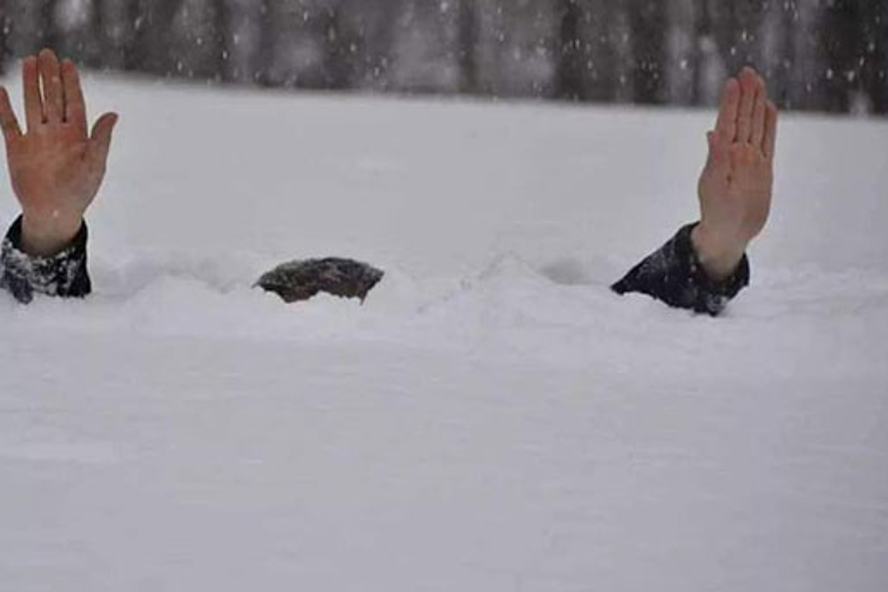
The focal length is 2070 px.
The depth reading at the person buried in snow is 7.6 feet.
